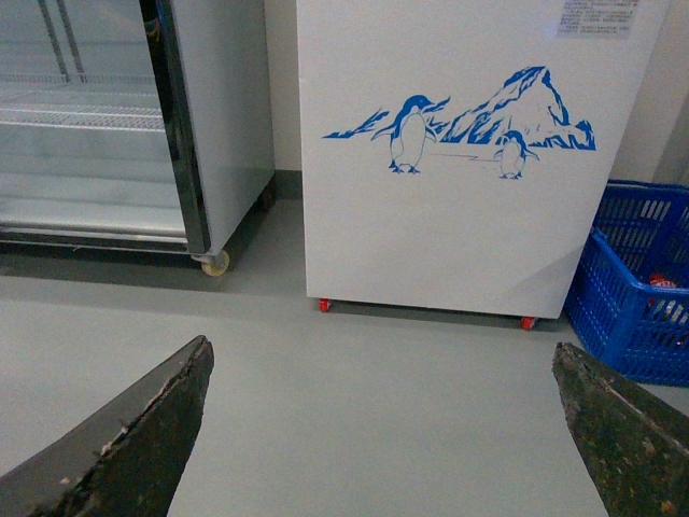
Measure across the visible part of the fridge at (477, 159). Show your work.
Real span ≈ 50.5 cm
Opposite edges: (303, 159), (613, 159)
Span in the image = 613 − 303 = 310 px
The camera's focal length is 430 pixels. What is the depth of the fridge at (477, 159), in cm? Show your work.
Distance from the camera = focal length × real span / span in the image = 430 × 50.5 / 310 = 70.0 cm
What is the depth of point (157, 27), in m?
0.68
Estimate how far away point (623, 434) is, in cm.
7.8
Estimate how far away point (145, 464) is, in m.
0.07
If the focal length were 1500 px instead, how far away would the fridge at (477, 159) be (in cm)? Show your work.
Distance from the camera = focal length × real span / span in the image = 1500 × 50.5 / 310 = 244.4 cm
